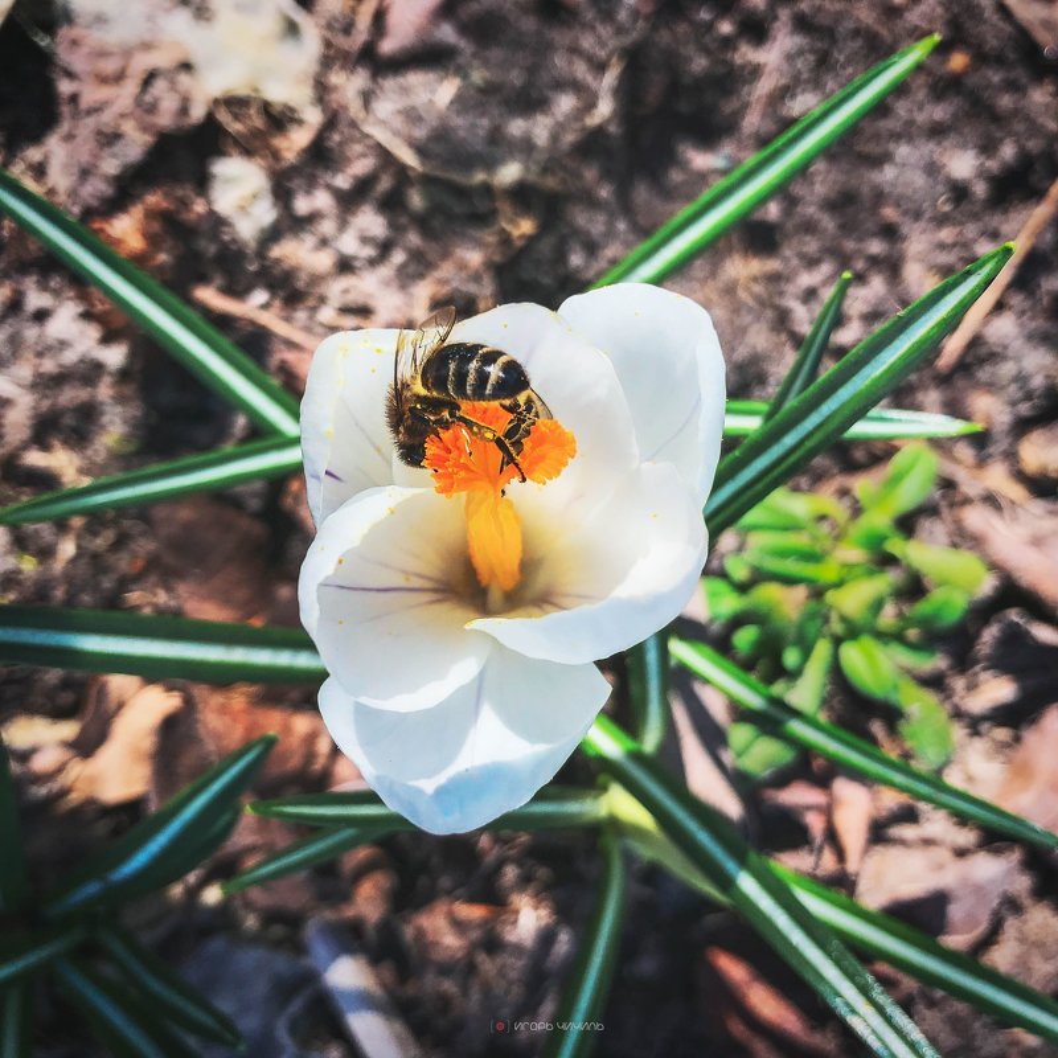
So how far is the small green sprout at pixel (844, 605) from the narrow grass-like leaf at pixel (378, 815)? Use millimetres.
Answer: 52 millimetres
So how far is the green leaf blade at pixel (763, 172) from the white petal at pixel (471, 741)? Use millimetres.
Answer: 58 millimetres
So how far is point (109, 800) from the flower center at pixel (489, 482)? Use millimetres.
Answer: 64 millimetres
